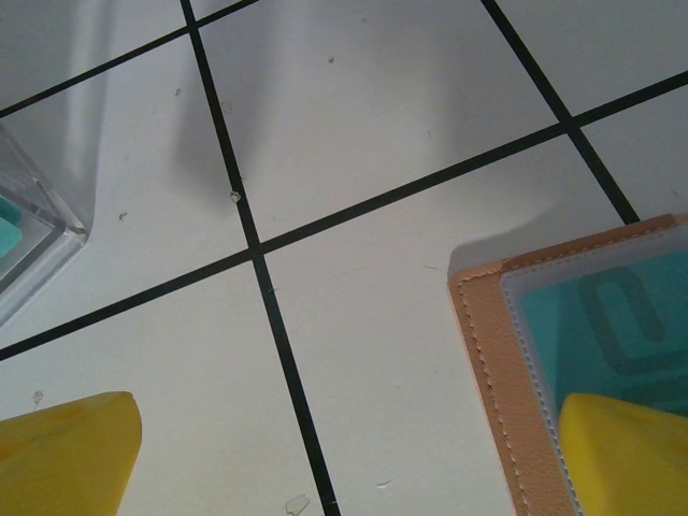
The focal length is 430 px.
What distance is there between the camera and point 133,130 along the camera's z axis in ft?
0.51

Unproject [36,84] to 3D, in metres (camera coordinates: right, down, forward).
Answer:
(-0.125, -0.072, 0.172)

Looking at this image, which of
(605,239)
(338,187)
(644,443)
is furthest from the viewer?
(338,187)

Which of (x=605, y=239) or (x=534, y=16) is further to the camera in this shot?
(x=534, y=16)

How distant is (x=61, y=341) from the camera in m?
0.14

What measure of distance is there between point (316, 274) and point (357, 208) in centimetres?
2.4

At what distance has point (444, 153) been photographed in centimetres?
12.8

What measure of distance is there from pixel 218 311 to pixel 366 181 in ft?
0.19

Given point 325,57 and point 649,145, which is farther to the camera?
point 325,57

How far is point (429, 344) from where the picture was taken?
11.2 cm

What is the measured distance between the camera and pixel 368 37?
0.479 feet

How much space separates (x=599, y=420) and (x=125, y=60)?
194 millimetres

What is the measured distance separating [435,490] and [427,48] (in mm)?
131

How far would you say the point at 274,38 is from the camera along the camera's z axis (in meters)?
0.15

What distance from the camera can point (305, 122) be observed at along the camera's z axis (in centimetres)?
14.1

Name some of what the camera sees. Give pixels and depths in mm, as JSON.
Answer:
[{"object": "card holder", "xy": [495, 355], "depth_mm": 105}]

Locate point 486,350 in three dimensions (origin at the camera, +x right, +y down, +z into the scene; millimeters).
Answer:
(36, 23, 106)

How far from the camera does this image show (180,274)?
0.437 ft
